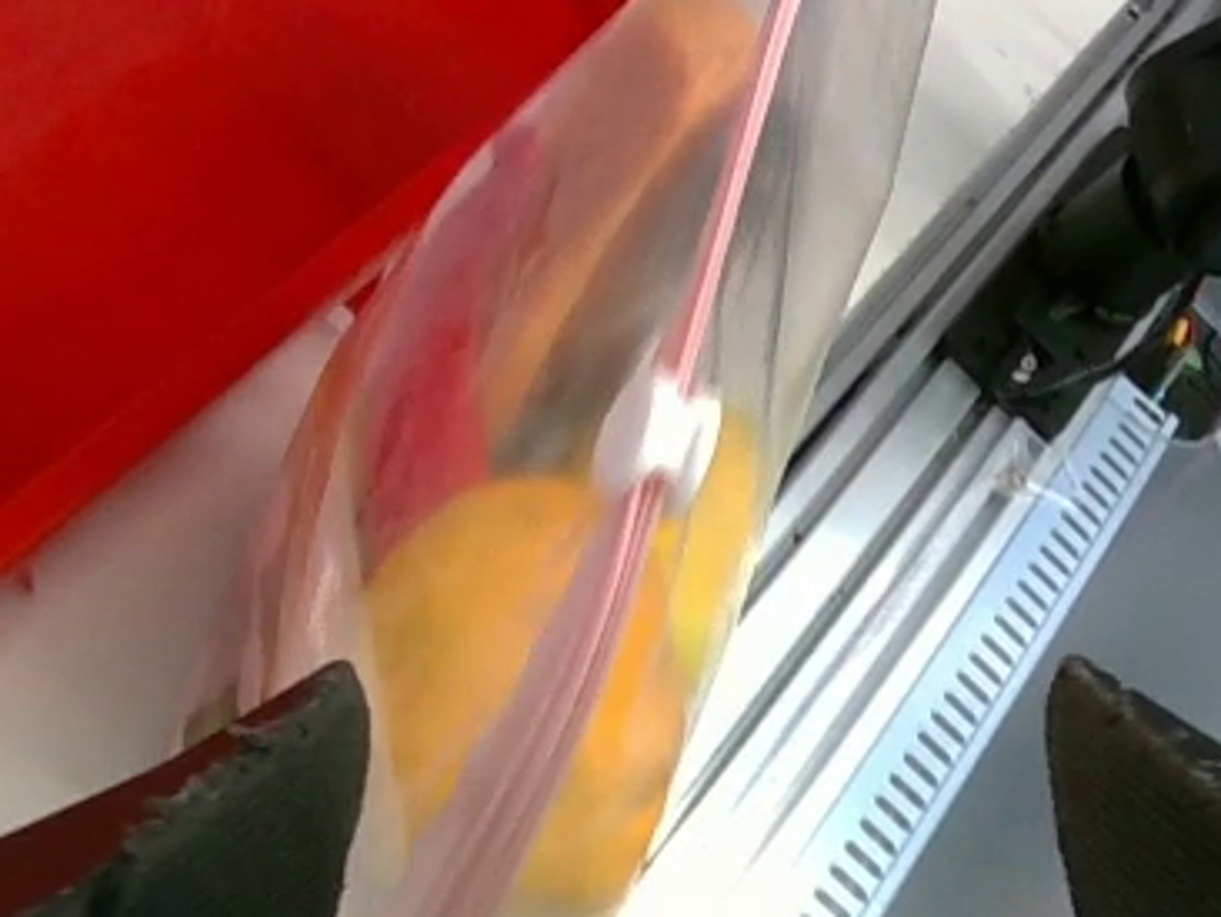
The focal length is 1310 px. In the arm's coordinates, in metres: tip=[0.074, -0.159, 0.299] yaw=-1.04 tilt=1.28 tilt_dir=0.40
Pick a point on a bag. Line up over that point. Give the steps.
Bag: pixel (512, 501)
Where the gripper would land: (329, 910)
Offset right in the picture ~ -0.005 m, ignoring height (the point only appears right of the landing spot because of the viewpoint)
Offset up in the picture ~ 0.051 m
Picture right, in the arm's axes = (cos(yaw), sin(yaw)) = (cos(-1.04), sin(-1.04)) = (0.506, -0.862)
Picture up, in the arm's axes = (-sin(yaw), cos(yaw)) = (0.862, 0.506)
Move = offset right * picture right + offset up * picture up = -0.005 * (0.506, -0.862) + 0.051 * (0.862, 0.506) = (0.041, 0.030) m
Goal = tip + move = (0.074, -0.159) + (0.041, 0.030) = (0.115, -0.129) m
Distance to move = sqrt(0.041**2 + 0.030**2) = 0.051 m
Already lined up (within 0.02 m)? 0.051 >= 0.02, so no
